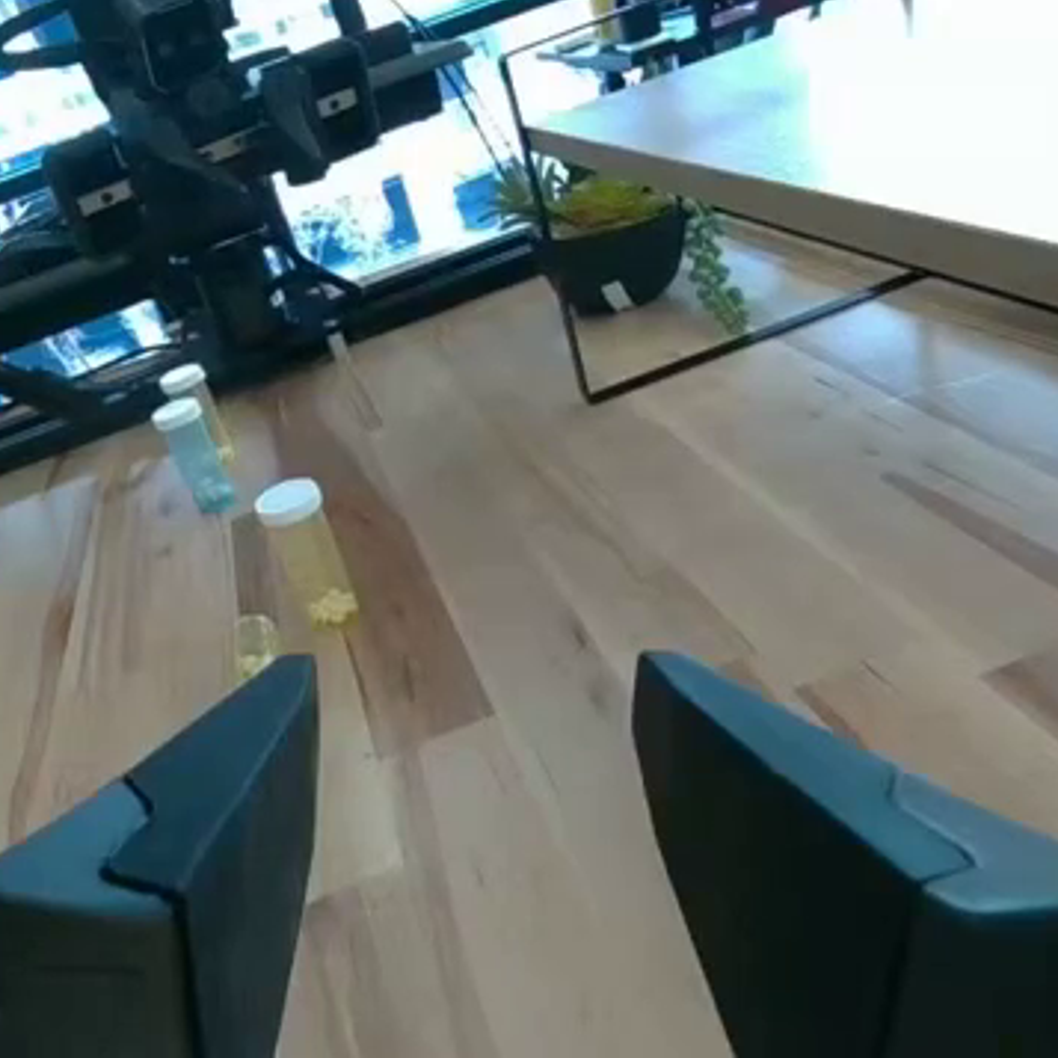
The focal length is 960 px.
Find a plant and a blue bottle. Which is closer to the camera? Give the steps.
Plant: at (597, 203), depth ≈ 60.9 cm
Blue bottle: at (182, 416), depth ≈ 53.0 cm
Compare the depths: 53.0 < 60.9
Closer to the camera: blue bottle
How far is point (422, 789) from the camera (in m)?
0.31
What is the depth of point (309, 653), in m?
0.40
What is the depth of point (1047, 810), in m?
0.24
